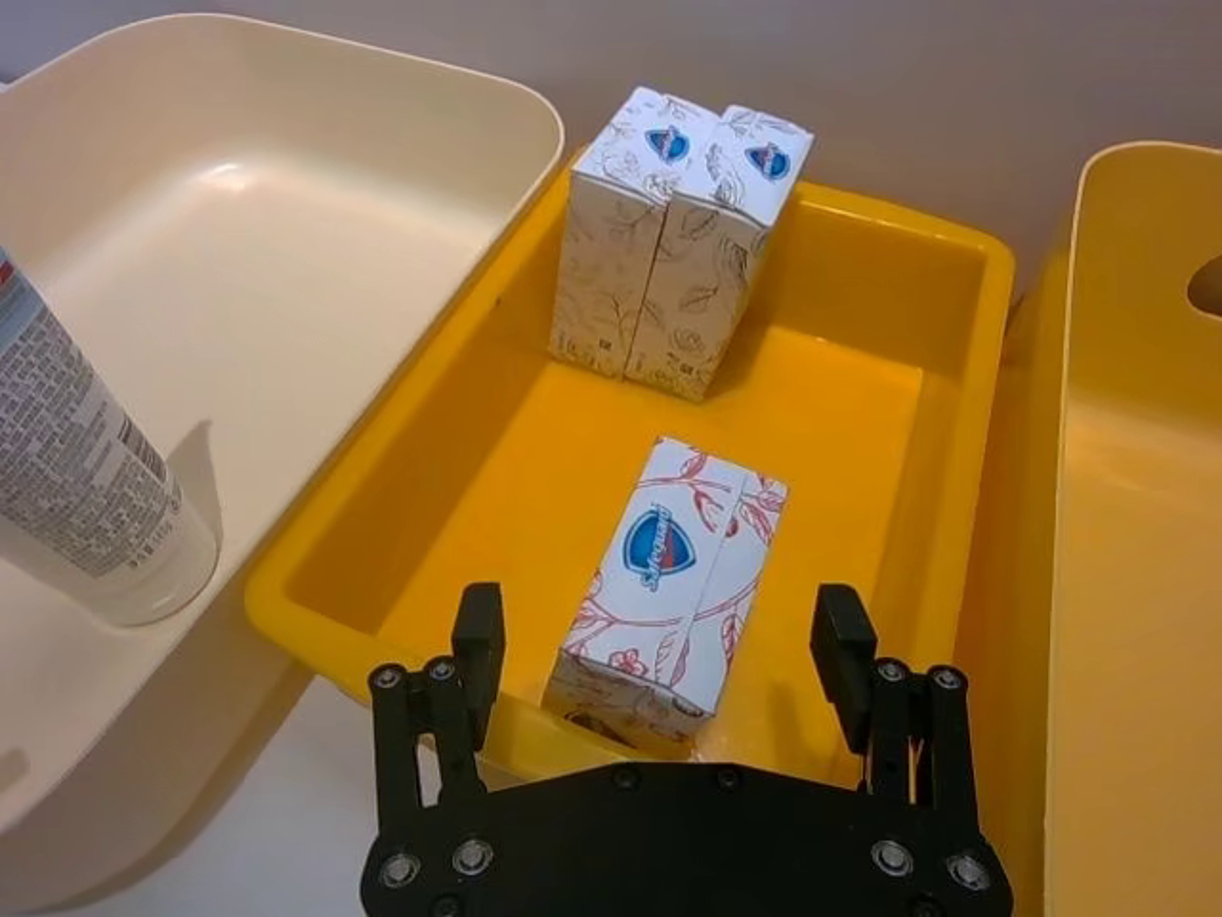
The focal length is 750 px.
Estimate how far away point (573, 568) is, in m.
0.281
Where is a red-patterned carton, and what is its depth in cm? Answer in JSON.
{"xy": [646, 654], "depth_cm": 15.6}
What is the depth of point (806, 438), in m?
0.316
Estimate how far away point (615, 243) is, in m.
0.268
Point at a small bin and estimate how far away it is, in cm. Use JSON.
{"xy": [493, 459], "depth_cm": 30.5}
